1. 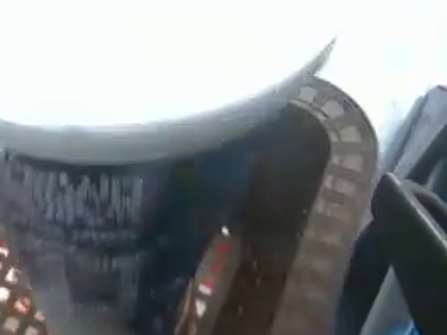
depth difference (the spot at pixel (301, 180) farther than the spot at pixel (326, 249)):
3.5 cm
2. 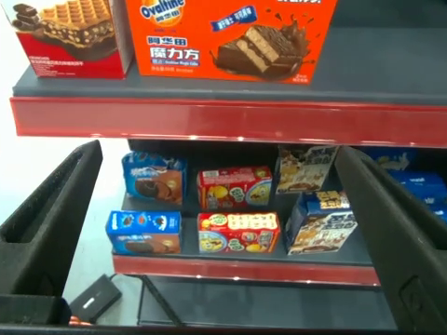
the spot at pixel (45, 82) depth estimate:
28.1 cm
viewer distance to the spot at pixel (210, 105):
25.7 cm
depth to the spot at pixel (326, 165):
58.4 cm
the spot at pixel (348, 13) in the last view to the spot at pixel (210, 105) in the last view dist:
22.0 cm
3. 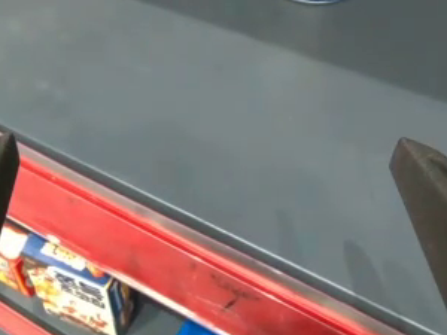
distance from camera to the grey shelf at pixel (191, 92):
27.7 cm
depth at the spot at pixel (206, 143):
25.5 cm
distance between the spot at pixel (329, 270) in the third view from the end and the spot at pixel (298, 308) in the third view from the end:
1.9 cm
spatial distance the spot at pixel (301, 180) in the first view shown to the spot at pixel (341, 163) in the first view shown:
2.4 cm
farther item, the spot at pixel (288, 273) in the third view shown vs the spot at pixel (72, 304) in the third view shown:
the spot at pixel (72, 304) in the third view shown
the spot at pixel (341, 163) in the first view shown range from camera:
23.0 cm
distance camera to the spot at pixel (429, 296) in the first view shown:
11.1 cm
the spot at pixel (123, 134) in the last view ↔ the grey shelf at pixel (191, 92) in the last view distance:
4.8 cm
